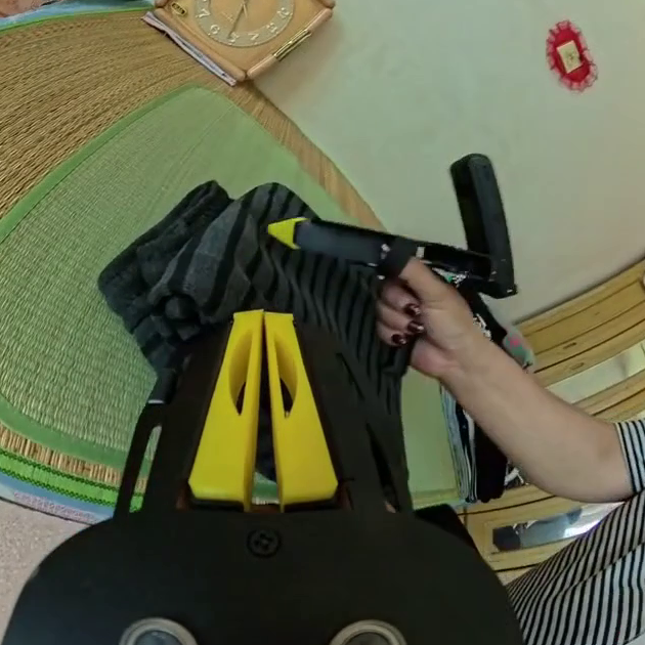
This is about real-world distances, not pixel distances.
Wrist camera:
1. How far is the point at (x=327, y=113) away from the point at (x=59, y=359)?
1.214 meters
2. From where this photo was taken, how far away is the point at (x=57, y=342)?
0.182 meters
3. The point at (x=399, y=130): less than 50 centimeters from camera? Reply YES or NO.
NO
